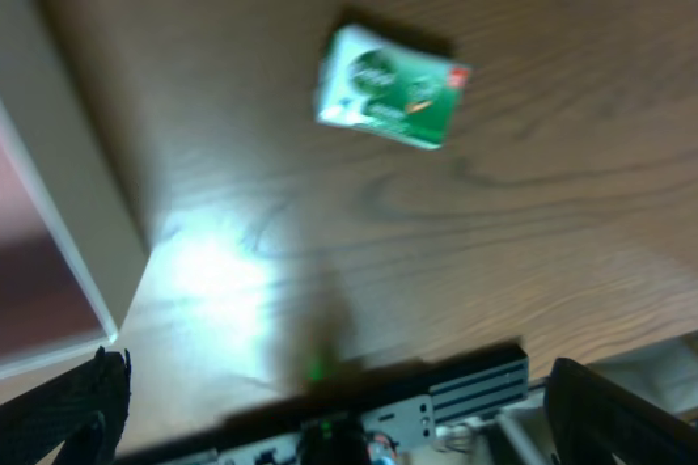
Question: Is it a move to the right to line the TCP up with the green soap packet?
Answer: yes

Question: To center the gripper's aim on the green soap packet, which vertical direction in the camera picture? Answer in a sentence.
Answer: The answer is up.

Question: How far forward, along the gripper's axis, is the green soap packet from the tips of the jaws? Tell me briefly.
Answer: Something like 203 millimeters.

